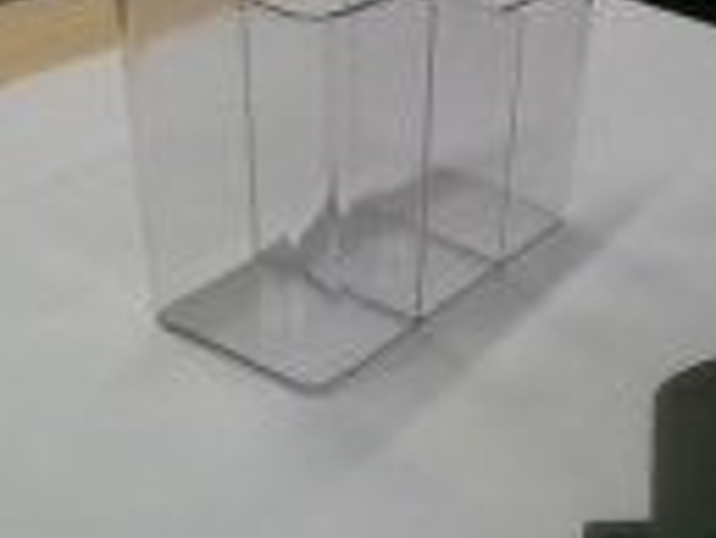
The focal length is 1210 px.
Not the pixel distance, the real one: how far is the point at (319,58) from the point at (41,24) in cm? Approx. 32.8 cm
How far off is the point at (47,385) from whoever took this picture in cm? Approx. 32.6 cm
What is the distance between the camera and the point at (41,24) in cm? Approx. 57.5 cm
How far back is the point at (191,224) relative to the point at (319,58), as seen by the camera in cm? Approx. 4.7 cm
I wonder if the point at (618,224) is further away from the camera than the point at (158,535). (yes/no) Yes
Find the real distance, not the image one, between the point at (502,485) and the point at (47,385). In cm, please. Approx. 11.6 cm
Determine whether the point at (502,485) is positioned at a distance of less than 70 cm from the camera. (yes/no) Yes
